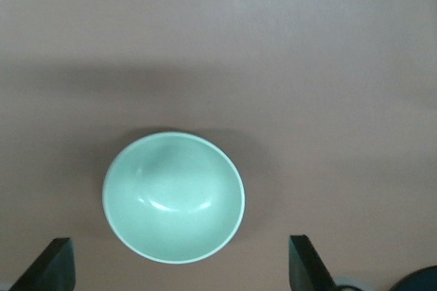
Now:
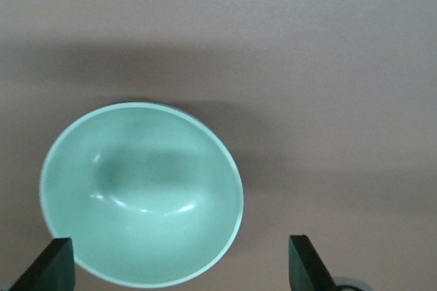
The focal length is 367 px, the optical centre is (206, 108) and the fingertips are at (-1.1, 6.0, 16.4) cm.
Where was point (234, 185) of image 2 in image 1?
[238, 189]
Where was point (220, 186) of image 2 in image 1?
[227, 190]
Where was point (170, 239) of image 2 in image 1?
[192, 230]
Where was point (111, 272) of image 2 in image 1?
[150, 253]
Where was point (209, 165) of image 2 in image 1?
[218, 174]
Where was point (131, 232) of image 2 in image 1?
[164, 226]
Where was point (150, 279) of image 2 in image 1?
[178, 257]
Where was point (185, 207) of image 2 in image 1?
[202, 206]
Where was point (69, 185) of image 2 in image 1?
[120, 192]
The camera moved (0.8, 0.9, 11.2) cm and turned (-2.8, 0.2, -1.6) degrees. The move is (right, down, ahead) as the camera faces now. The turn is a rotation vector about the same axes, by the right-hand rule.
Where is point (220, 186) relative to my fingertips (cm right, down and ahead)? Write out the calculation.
Same point in image 1: (227, 190)
Lens distortion: small
With the camera's turn undone = (227, 190) rotated by (2.8, -0.2, 1.6) degrees = (223, 172)
Disparity in y = 172 − 186 = -14 px
Pixels from centre = 172 − 108 = 64 px
Depth = (focal length × move down − pixels from centre × move ahead) / disparity = (367 × 0.9 − 64 × 11.2) / (-14) = (330.3 − 716.8) / (-14) = -386.5 / (-14) = 27.6 cm
Right of the camera = (x − centre x) × depth / focal length = (220 − 206) × 27.6 / 367 = 1.1 cm
Down from the camera = (y − centre y) × depth / focal length = (186 − 108) × 27.6 / 367 = 5.9 cm
Offset = (right, down, depth) − fingertips = (1.1, 5.9, 27.6) − (-1.1, 6.0, 16.4) = (2.2, -0.1, 11.2) cm
Between the fingers? no
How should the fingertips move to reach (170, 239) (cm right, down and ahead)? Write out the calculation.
Same point in image 1: (192, 230)
Lens distortion: small
With the camera's turn undone = (192, 230) rotated by (2.8, -0.2, 1.6) degrees = (188, 210)
Disparity in y = 210 − 239 = -29 px
Pixels from centre = 210 − 108 = 102 px
Depth = (focal length × move down − pixels from centre × move ahead) / disparity = (367 × 0.9 − 102 × 11.2) / (-29) = (330.3 − 1142.4) / (-29) = -812.1 / (-29) = 28.0 cm
Right of the camera = (x − centre x) × depth / focal length = (170 − 206) × 28.0 / 367 = -2.7 cm
Down from the camera = (y − centre y) × depth / focal length = (239 − 108) × 28.0 / 367 = 10.0 cm
Offset = (right, down, depth) − fingertips = (-2.7, 10.0, 28.0) − (-1.1, 6.0, 16.4) = (-1.6, 4.0, 11.6) cm
Between the fingers? no
